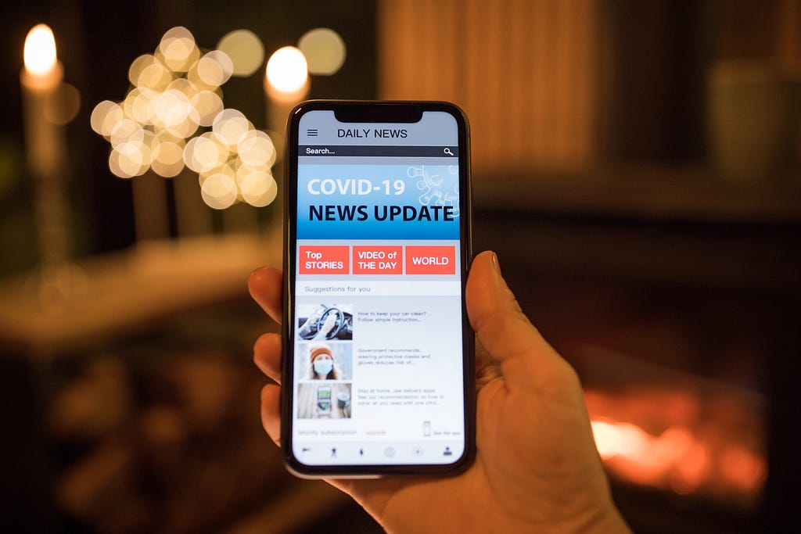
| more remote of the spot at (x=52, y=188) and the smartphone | the spot at (x=52, y=188) |
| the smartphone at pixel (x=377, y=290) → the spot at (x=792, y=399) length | 264 mm |
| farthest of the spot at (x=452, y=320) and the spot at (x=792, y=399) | the spot at (x=792, y=399) |
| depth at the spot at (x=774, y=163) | 489 mm |
